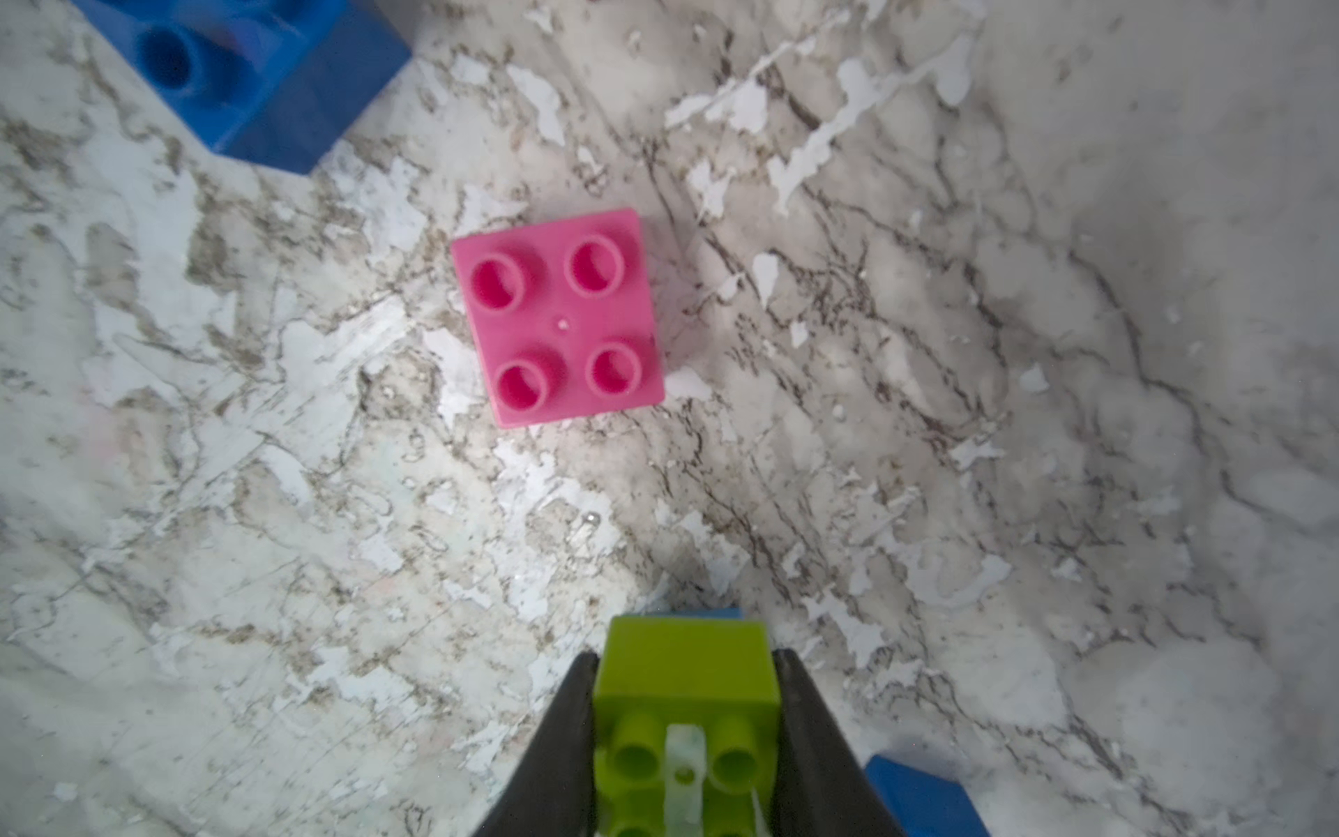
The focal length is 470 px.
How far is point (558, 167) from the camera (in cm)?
9.1
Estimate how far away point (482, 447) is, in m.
0.11
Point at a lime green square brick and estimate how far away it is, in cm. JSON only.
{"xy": [681, 669], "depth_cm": 7.7}
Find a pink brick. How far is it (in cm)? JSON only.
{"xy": [555, 289], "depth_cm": 7.9}
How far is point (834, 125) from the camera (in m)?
0.09
